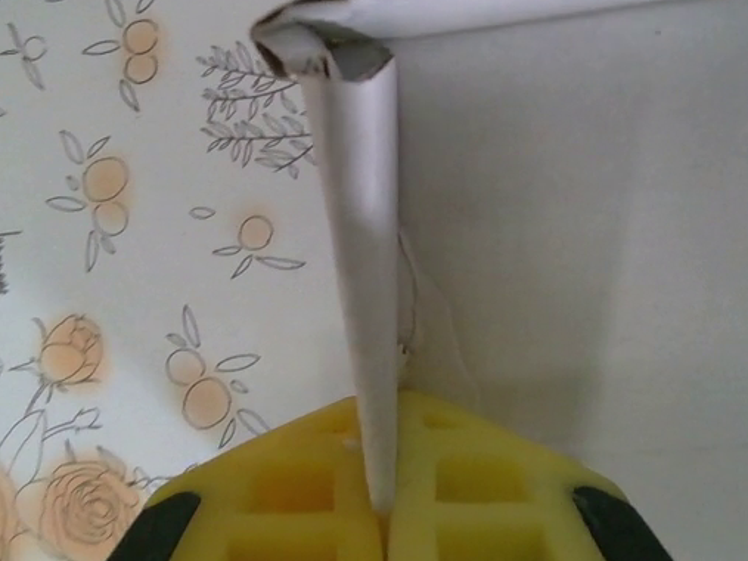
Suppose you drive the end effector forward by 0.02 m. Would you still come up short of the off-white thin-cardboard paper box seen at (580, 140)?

Yes.

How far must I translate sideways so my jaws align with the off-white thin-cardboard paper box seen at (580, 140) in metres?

Right: 0.038 m.

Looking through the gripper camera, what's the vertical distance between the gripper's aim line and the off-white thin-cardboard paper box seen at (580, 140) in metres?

Up: 0.035 m.

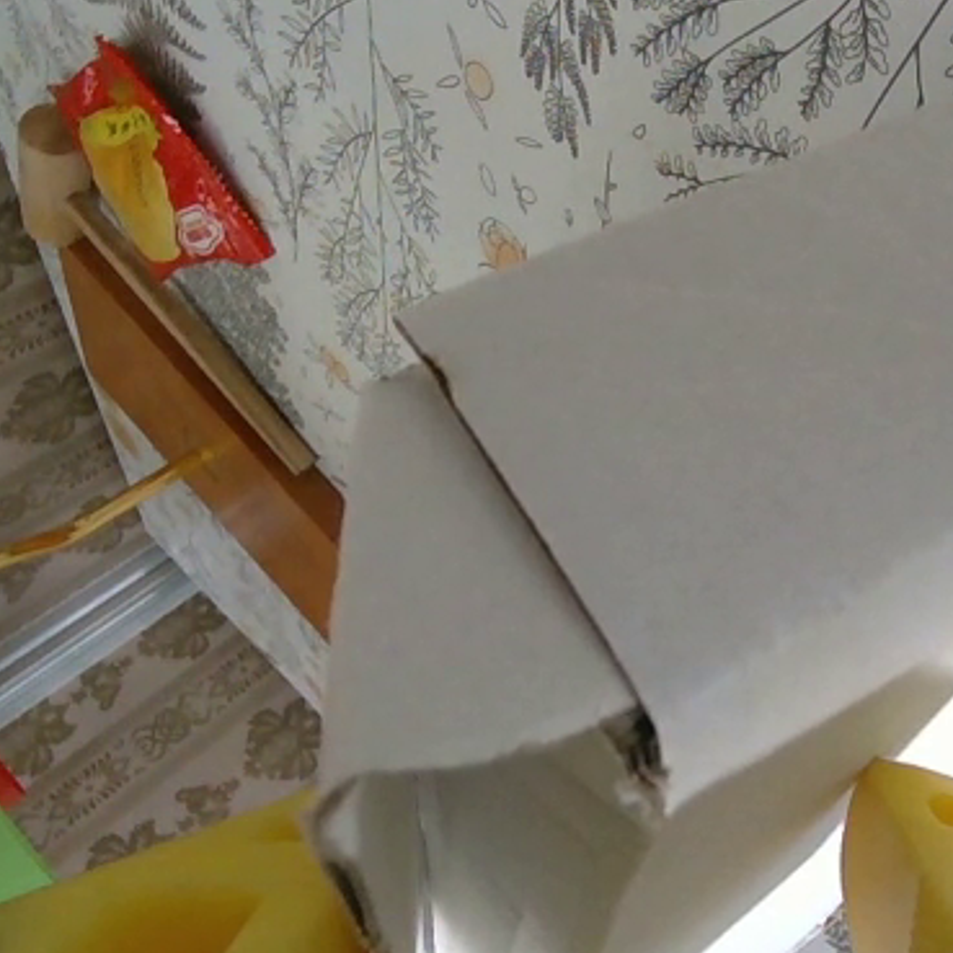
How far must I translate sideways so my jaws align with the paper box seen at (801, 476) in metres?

Right: 0.012 m.

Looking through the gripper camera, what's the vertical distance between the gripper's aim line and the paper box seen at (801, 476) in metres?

Up: 0.039 m.

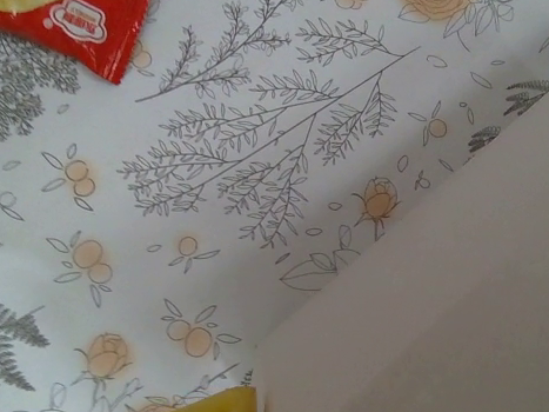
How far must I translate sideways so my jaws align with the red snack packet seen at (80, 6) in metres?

Left: 0.087 m.

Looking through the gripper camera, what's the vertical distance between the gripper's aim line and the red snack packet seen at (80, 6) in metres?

Up: 0.077 m.

